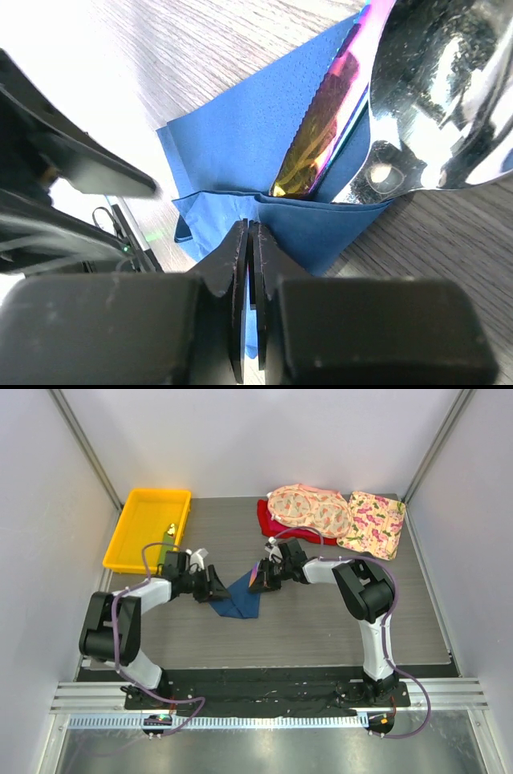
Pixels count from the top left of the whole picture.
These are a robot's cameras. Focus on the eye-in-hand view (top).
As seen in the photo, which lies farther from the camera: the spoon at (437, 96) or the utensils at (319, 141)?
The utensils.
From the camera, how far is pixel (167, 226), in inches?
12.7 in.
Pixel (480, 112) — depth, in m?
0.065 m.
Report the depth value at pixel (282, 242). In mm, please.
130 mm.
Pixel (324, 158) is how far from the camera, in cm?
10.9 cm.
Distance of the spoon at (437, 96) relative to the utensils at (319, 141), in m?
0.043 m.
